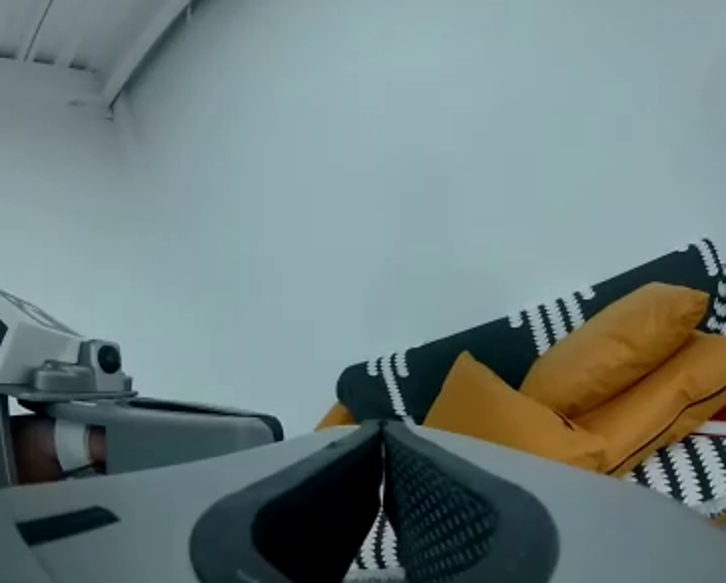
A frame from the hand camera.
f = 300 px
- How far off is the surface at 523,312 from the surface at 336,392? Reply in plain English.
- My estimate is 0.92 m.
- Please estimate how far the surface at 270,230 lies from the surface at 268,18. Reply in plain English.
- It's about 1.04 m.
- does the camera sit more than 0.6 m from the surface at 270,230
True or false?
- True.
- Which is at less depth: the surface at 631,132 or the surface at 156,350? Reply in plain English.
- The surface at 631,132 is in front.
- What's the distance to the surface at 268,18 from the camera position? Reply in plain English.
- I'd estimate 1.10 m.
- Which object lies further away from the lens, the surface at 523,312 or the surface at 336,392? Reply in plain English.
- Probably the surface at 336,392.
